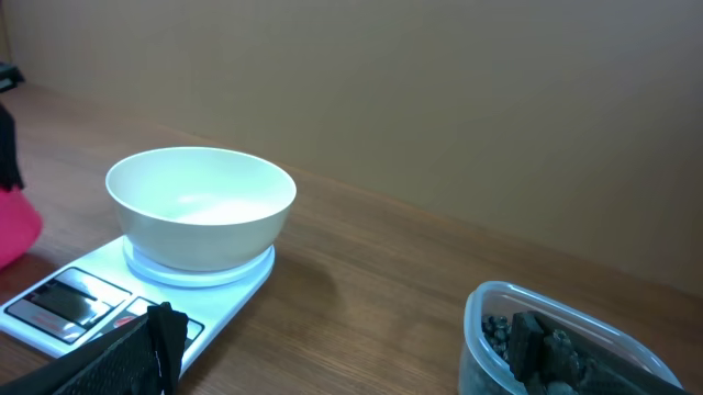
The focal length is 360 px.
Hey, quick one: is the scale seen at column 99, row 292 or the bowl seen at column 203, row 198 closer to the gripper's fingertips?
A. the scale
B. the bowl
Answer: A
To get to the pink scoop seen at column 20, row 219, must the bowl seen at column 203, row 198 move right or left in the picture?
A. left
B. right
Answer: A
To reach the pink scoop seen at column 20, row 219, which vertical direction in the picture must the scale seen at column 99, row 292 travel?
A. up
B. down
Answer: A
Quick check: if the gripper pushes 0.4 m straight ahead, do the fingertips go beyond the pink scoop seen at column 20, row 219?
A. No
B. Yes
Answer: B
